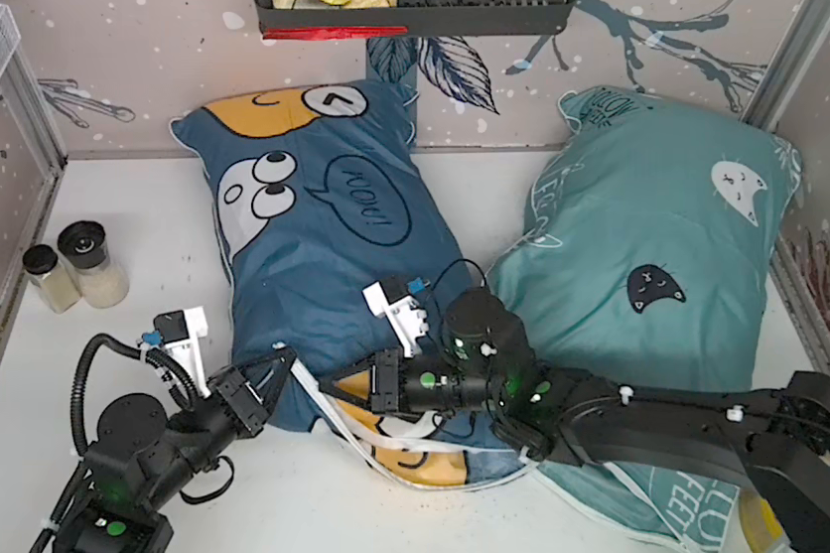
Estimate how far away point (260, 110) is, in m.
1.096
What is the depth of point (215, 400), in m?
0.700
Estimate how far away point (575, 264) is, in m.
0.911
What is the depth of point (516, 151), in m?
1.268
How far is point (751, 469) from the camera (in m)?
0.465
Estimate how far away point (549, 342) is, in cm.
86.8
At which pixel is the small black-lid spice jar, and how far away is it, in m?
(40, 261), 0.984 m
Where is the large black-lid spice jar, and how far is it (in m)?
(82, 242), 0.971 m
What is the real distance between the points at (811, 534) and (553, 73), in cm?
84.2
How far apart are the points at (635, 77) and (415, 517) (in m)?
0.773
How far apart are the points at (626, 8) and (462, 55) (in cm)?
25.5
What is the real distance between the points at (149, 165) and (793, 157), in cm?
102.6
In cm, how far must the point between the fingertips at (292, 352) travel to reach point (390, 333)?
10.9
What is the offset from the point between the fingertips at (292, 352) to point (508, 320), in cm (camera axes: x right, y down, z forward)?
20.6, -5.3, -12.0
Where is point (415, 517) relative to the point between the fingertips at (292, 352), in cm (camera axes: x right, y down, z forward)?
13.7, 20.9, 7.9
